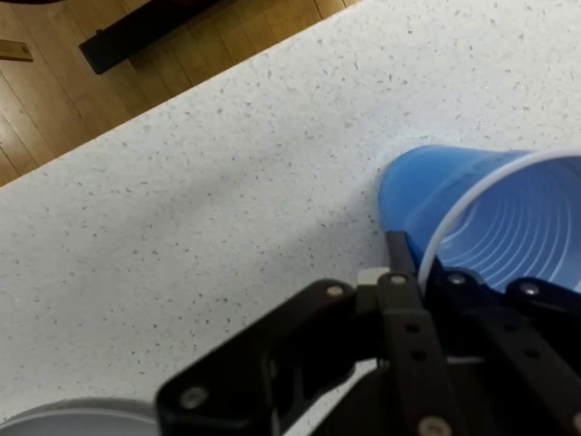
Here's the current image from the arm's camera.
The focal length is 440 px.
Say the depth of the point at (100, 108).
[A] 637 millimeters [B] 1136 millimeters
B
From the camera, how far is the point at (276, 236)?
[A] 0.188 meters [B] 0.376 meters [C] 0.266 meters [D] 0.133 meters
C
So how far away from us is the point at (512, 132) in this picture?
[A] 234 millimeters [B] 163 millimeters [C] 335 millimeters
A
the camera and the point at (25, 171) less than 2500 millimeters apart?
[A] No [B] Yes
B
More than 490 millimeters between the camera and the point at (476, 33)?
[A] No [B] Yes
A
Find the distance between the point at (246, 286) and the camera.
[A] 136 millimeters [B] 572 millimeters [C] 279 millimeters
C
